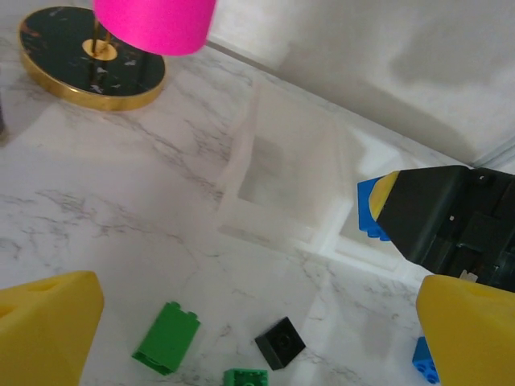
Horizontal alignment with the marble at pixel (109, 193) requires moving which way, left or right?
left

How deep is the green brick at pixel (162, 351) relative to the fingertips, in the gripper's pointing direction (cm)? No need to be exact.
roughly 7 cm

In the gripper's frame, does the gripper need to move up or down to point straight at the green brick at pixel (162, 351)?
down

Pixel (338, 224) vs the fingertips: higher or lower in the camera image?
higher

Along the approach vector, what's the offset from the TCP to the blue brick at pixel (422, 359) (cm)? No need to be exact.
roughly 15 cm

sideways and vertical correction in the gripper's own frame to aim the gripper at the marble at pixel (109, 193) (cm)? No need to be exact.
left 14 cm, down 8 cm

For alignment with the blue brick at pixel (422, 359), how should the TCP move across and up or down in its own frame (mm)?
right 184 mm, down 265 mm

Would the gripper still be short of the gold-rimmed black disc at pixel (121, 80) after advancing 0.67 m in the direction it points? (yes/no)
no

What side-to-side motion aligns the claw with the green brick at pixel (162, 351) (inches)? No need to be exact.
left 3 in

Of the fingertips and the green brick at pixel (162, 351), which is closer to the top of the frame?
the fingertips

